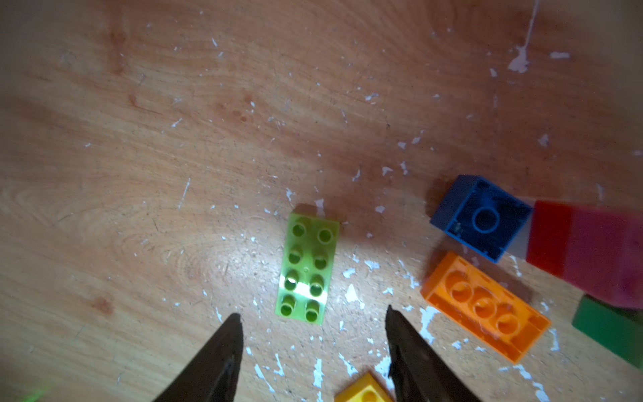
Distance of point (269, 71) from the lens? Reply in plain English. The depth of point (269, 71) is 14.1 centimeters.
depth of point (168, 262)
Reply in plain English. The z-distance from the camera to point (168, 262) is 16.0 centimeters.
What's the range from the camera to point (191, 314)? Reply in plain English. The picture puts point (191, 314) at a depth of 16.2 centimeters.
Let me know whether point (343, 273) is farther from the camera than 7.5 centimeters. Yes
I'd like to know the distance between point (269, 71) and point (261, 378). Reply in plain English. A string stretched from point (269, 71) to point (261, 378) would measure 19.7 centimeters.
